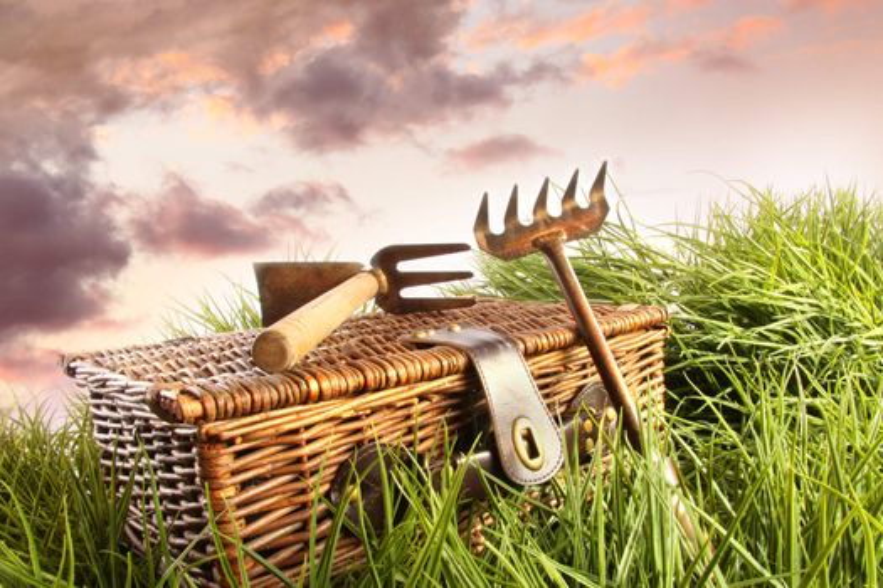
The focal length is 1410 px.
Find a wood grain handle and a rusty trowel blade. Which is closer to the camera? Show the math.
Wood grain handle: at (311, 323), depth ~ 84.7 cm
Rusty trowel blade: at (296, 284), depth ~ 104.9 cm
Depths: 84.7 < 104.9
Closer to the camera: wood grain handle
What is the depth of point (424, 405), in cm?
90.2
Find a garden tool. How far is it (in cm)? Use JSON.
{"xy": [572, 291], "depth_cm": 100.0}
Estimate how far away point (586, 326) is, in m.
0.980
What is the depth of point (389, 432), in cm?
88.6
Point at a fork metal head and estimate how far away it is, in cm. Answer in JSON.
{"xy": [544, 220], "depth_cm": 106.0}
